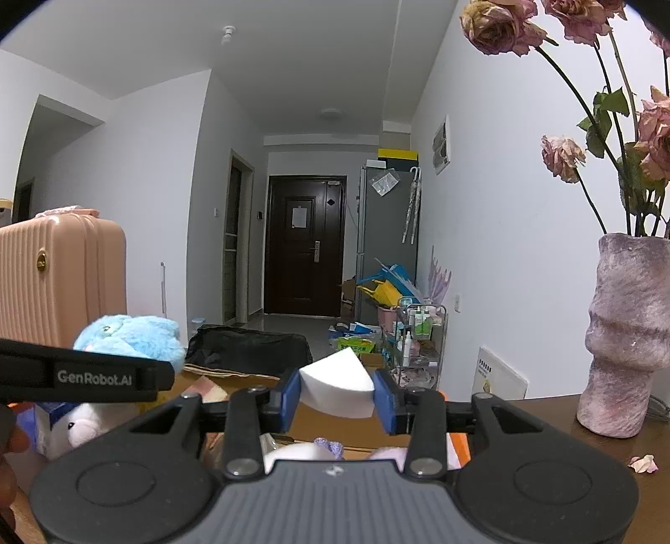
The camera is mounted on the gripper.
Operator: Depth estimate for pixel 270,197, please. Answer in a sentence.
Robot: Along the camera's viewing axis, pixel 270,197 is 14.8 ft out.
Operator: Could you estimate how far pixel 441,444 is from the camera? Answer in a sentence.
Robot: Pixel 441,444 sits 0.2 ft from the camera.
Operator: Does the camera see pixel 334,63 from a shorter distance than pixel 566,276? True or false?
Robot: False.
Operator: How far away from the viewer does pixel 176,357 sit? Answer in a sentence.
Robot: From the lens, pixel 176,357 is about 0.6 ft away.
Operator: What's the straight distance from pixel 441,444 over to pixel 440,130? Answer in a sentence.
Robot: Measured in 3D, the distance from pixel 441,444 to pixel 440,130 is 7.4 ft.
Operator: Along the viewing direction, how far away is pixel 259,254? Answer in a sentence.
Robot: Pixel 259,254 has a depth from the camera of 14.4 ft.
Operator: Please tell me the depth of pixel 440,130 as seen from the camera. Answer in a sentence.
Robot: The range from the camera to pixel 440,130 is 6.0 ft.
